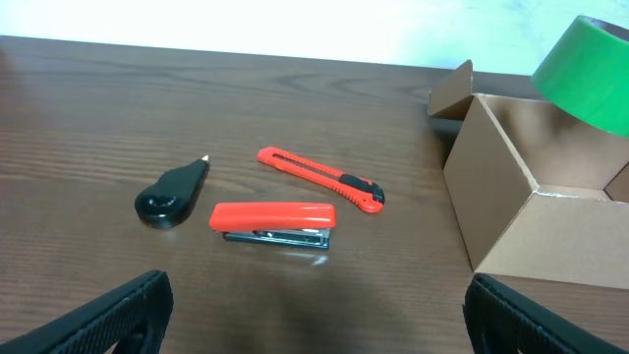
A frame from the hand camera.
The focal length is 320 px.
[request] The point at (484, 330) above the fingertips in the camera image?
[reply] No.
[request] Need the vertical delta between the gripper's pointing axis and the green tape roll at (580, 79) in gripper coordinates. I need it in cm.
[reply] Up 3.6 cm.
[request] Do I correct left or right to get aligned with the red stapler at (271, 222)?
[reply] Left.
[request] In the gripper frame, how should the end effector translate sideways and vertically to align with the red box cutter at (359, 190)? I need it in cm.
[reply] Right 4.2 cm and down 7.9 cm.
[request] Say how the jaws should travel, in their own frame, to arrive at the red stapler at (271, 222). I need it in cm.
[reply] Left 3.6 cm, down 7.3 cm and forward 14.3 cm.
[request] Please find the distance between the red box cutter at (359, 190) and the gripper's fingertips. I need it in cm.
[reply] Approximately 22.9 cm.
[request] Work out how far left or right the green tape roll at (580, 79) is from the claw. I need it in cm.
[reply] Right 18.8 cm.
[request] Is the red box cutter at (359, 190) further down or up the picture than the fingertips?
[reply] Up.
